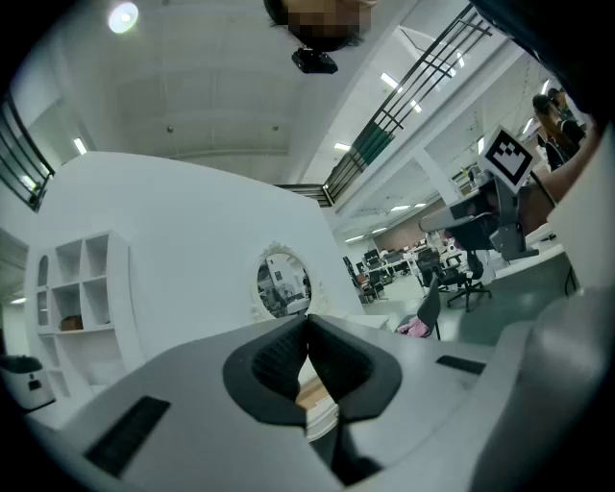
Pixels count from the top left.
(1) Next, the distance between point column 216, row 176 and point column 217, row 274. Measure in meters. Tell me briefly.
Solution: Around 1.072 m.
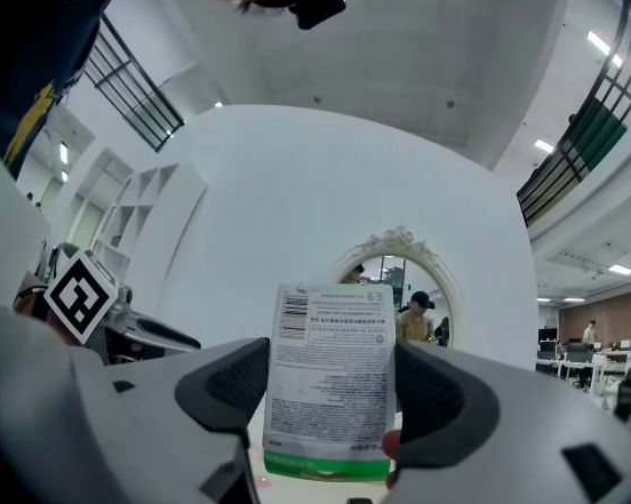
(2) Next, the distance between the small packet seen at column 330, row 383 and point column 177, row 287. Measure in meters. Tell me briefly.
Solution: Around 1.176 m.
